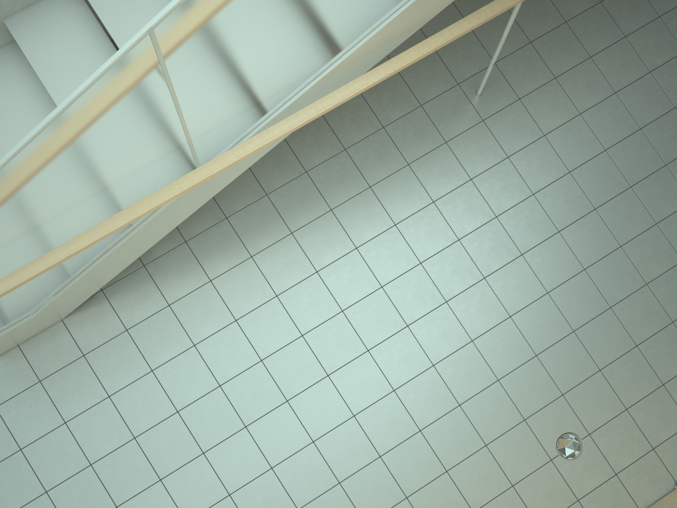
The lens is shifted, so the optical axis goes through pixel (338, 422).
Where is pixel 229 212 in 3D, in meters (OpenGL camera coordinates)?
(-0.75, 1.44, -3.85)

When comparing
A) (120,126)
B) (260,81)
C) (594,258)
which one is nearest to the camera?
(120,126)

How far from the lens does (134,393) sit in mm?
3694

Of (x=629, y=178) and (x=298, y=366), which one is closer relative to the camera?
(x=298, y=366)

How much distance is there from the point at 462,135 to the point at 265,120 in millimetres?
1623

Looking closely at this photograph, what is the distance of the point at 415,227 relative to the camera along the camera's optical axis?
391 cm

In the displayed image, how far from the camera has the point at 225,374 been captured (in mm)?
3738

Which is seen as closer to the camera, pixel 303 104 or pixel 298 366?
pixel 303 104

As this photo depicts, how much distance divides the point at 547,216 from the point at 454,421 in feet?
5.32

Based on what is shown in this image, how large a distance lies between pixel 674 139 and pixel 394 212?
2.15m

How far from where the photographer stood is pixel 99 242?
3.22 metres

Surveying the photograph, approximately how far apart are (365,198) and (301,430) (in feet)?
5.52

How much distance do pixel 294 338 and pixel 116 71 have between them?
6.08 ft

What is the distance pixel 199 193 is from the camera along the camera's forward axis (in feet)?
10.9

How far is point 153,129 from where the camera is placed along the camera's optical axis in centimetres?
265

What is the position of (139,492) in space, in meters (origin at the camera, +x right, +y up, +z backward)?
(-1.29, -0.45, -3.63)

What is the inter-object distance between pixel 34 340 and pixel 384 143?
108 inches

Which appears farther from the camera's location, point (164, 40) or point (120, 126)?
point (120, 126)

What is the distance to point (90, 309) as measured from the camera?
3.73 metres

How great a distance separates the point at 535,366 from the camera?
3.86 metres

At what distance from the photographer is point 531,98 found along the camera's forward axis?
13.3 ft

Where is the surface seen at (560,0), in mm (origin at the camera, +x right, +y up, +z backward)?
(1640, 3117, -4152)

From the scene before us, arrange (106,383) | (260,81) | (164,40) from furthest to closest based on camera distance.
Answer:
(106,383)
(260,81)
(164,40)
